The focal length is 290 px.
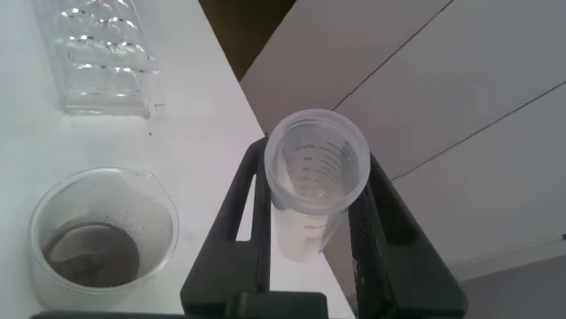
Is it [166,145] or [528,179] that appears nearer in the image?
[166,145]

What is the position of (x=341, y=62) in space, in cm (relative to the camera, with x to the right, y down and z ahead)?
(23.6, -38.7, 117.9)

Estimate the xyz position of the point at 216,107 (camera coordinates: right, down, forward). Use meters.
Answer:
(-0.098, -0.077, 0.431)

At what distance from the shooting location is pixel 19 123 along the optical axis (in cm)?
26.8

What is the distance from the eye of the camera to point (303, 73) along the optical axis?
1253 millimetres

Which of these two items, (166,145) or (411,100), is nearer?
(166,145)

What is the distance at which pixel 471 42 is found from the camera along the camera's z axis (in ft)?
3.030

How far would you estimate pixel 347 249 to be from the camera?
1.104 m

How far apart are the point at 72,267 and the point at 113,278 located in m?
0.031

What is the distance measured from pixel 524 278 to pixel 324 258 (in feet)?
2.538

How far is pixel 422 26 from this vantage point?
3.341 ft

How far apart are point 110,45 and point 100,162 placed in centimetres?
11.7

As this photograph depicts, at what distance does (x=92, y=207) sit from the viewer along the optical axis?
0.223 meters

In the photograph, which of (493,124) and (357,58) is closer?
(493,124)

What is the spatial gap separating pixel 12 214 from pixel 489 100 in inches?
43.60

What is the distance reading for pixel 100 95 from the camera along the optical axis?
299 mm

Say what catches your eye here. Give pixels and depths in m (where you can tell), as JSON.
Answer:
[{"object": "tube", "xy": [314, 182]}, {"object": "beaker", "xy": [103, 237]}, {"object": "rack", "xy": [97, 56], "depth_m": 0.275}]

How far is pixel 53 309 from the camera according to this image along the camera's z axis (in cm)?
21.4
